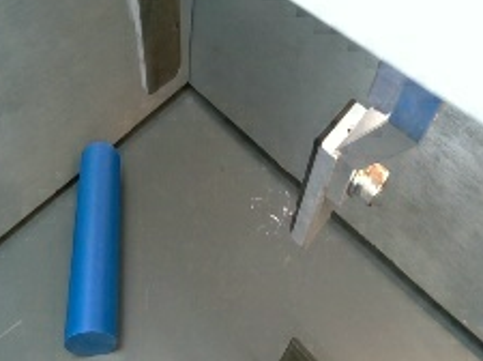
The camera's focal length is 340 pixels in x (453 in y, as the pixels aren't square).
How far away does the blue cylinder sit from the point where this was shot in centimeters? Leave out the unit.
25.9

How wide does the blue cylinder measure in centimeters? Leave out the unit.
3.7

